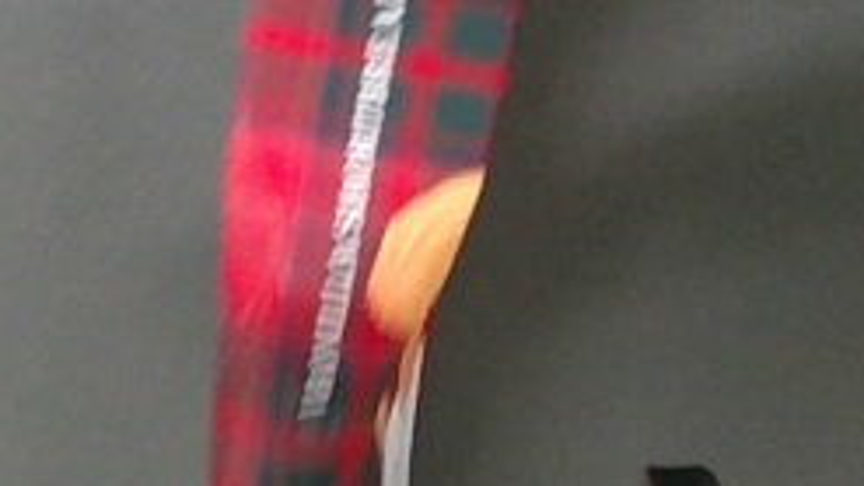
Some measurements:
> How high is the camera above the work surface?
Approximately 297 millimeters
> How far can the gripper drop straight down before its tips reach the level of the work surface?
Approximately 149 millimeters
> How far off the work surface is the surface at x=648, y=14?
Approximately 0 millimeters
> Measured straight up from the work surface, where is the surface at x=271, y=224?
Approximately 101 millimeters
